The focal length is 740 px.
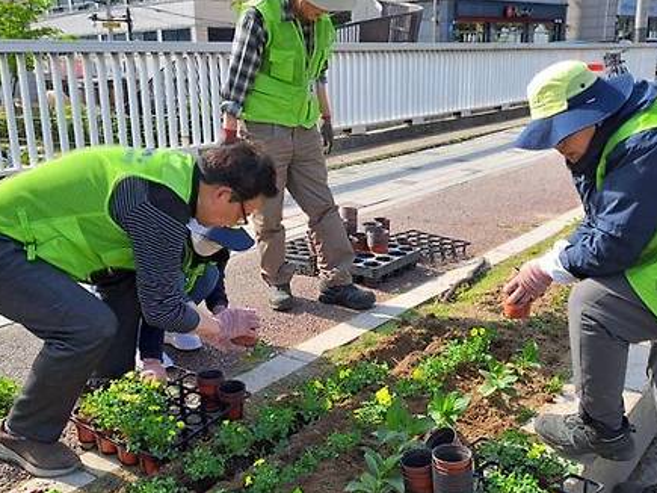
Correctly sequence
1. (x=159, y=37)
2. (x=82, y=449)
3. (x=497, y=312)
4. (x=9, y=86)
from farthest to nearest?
(x=159, y=37) > (x=9, y=86) > (x=497, y=312) > (x=82, y=449)

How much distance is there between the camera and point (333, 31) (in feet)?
14.5

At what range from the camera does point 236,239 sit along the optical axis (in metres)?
2.90

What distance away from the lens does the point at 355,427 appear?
2.95 m

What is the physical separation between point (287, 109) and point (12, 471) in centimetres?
243

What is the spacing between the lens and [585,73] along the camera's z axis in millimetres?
2461

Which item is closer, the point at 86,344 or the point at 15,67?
the point at 86,344

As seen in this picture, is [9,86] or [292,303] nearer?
[292,303]

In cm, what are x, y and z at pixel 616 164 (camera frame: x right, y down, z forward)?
(91, -26, 239)

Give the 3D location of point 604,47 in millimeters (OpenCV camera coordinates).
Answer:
(6816, -4898, 18772)

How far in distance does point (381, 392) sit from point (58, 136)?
5.86 metres

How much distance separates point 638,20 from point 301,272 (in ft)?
66.1

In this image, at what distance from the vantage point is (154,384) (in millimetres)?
2946

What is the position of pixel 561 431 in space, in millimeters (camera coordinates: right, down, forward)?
(868, 693, 2775)

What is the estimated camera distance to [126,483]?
2.65 meters

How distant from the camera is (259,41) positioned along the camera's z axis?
4.08 metres

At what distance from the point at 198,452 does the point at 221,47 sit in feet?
22.6

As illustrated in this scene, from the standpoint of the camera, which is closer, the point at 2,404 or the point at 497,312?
the point at 2,404

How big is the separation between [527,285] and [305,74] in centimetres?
200

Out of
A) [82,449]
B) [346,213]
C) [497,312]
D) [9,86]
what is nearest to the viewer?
[82,449]

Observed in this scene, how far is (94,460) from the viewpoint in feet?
9.22

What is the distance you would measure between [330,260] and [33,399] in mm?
2229

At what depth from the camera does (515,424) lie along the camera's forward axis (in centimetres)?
303
